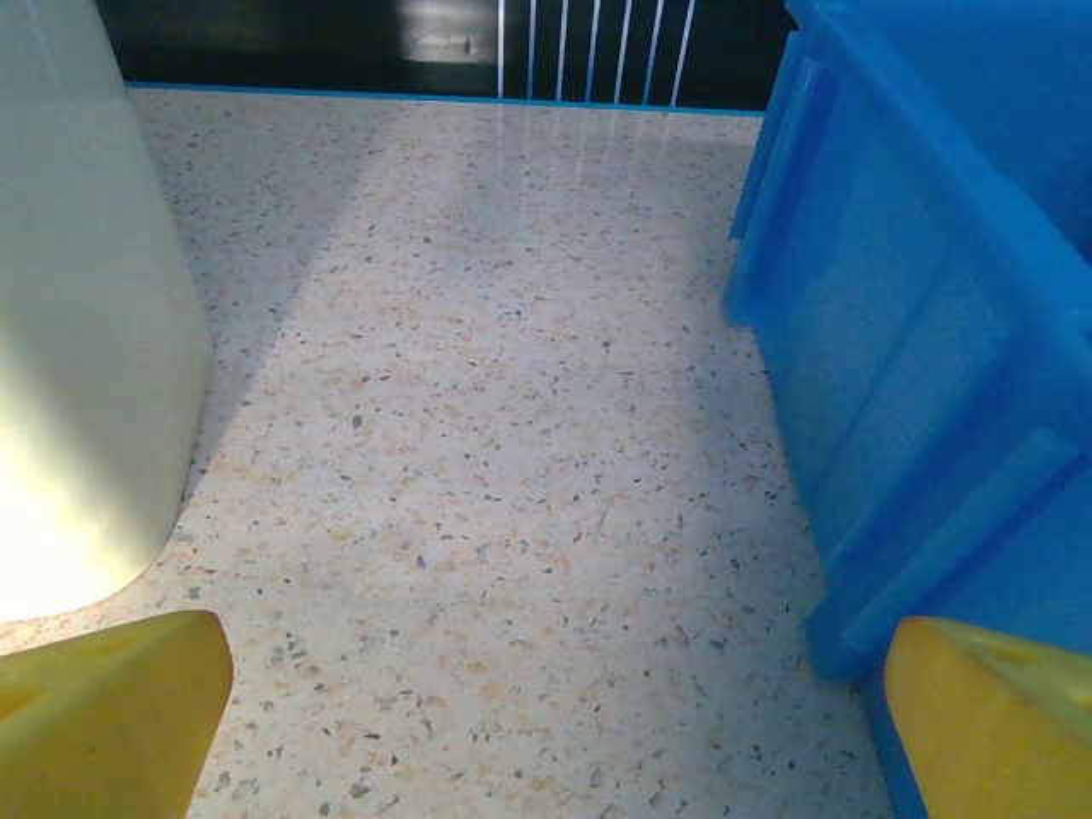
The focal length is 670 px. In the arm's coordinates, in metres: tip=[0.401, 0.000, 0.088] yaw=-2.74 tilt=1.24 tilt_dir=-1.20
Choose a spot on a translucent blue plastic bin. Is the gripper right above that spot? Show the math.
Translucent blue plastic bin: pixel (911, 282)
Where the gripper would land: (527, 798)
Offset right in the picture: about 0.077 m
Offset up in the picture: about 0.080 m
Picture right, in the arm's axes = (cos(yaw), sin(yaw)) = (cos(-2.74), sin(-2.74)) = (-0.920, -0.391)
Picture up, in the arm's axes = (-sin(yaw), cos(yaw)) = (0.391, -0.920)
Move = offset right * picture right + offset up * picture up = 0.077 * (-0.920, -0.391) + 0.080 * (0.391, -0.920) = (-0.040, -0.104) m
Target = tip + move = (0.401, 0.000) + (-0.040, -0.104) = (0.361, -0.104) m
Distance to move = sqrt((-0.040)^2 + (-0.104)^2) = 0.111 m
Lined up (within 0.02 m)? 0.111 >= 0.02, so no
